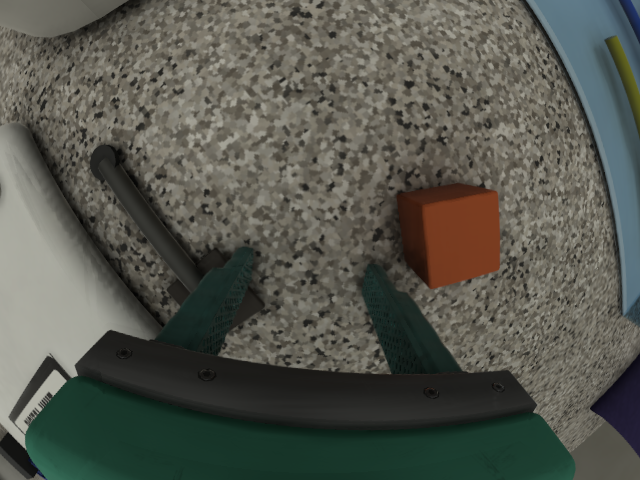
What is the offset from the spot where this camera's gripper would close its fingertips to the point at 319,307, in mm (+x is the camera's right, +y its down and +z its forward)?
(7, 28, 8)

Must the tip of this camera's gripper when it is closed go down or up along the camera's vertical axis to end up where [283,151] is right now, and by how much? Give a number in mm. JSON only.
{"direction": "up", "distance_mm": 79}

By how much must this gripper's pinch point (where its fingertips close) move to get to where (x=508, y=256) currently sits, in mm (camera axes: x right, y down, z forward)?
(164, -9, 4)

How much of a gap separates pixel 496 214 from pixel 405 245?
0.07 metres

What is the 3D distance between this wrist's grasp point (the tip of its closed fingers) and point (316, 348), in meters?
0.07

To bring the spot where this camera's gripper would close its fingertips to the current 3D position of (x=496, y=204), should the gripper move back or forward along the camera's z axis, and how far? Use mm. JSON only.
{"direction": "back", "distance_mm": 59}

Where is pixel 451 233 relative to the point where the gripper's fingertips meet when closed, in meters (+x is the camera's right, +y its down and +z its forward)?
(0.080, -0.026, -0.056)

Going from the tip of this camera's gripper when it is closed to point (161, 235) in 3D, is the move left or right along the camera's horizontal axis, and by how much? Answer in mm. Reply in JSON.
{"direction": "left", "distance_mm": 100}

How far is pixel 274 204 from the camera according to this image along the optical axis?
0.19m

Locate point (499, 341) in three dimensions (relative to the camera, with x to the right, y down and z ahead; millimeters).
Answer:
(170, 96, 235)

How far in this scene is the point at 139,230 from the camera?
7.65 inches

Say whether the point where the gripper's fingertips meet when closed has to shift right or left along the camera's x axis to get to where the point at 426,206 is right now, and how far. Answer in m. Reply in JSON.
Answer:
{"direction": "right", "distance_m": 0.063}

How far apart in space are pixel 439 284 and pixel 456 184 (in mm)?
74

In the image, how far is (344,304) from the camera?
0.21m

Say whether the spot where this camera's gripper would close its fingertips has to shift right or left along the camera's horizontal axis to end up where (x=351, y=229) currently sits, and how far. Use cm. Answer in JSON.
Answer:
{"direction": "right", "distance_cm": 2.9}

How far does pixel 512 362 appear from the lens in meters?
0.24

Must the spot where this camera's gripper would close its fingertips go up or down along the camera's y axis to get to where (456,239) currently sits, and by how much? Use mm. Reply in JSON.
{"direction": "up", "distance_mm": 22}

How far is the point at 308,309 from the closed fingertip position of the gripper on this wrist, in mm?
30

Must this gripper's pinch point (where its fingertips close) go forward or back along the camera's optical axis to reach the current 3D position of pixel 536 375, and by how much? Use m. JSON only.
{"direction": "forward", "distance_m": 0.048}

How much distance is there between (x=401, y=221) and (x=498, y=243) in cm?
6.6
